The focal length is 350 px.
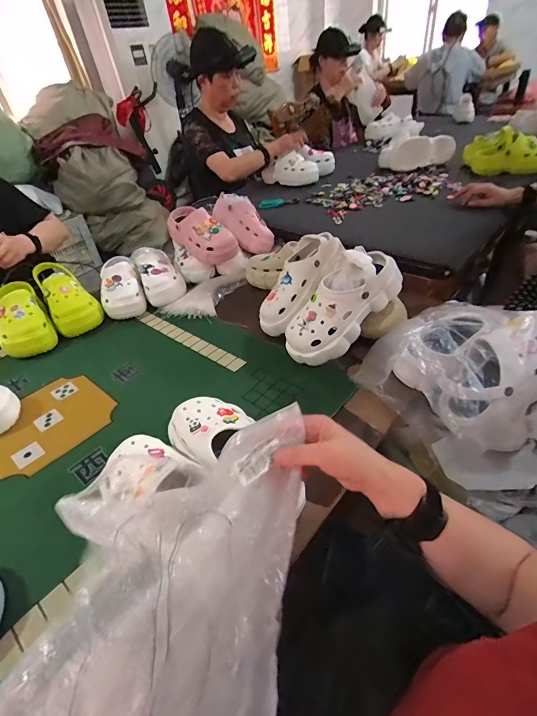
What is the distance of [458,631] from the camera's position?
44.4 cm

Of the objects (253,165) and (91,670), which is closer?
(91,670)

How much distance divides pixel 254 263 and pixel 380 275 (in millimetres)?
454

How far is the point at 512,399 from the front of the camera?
0.568m

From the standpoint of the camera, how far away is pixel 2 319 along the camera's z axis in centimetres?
87.9

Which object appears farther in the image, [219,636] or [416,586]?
[416,586]

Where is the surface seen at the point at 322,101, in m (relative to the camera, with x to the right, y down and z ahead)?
(0.328, -1.568, 2.124)

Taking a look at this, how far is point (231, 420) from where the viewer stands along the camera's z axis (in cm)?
54.2

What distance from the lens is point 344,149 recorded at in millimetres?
2261

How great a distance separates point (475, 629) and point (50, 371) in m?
0.915

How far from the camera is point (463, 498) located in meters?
0.695

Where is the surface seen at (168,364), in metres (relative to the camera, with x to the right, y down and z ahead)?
(-0.227, 0.013, 0.807)

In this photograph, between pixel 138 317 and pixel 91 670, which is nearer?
pixel 91 670

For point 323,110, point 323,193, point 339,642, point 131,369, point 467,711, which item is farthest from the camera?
point 323,110

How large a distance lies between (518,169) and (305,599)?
5.790 feet

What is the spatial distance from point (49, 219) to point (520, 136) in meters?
1.755

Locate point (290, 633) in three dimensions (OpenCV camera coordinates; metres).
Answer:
(0.029, 0.361, 0.464)

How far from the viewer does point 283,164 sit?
151.1cm

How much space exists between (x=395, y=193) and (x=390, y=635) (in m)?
1.405

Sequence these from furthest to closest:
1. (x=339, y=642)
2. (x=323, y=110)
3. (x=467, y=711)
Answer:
(x=323, y=110)
(x=339, y=642)
(x=467, y=711)

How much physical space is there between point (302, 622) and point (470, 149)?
1763 mm

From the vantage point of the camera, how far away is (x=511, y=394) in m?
0.565

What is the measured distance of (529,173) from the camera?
147.8 centimetres
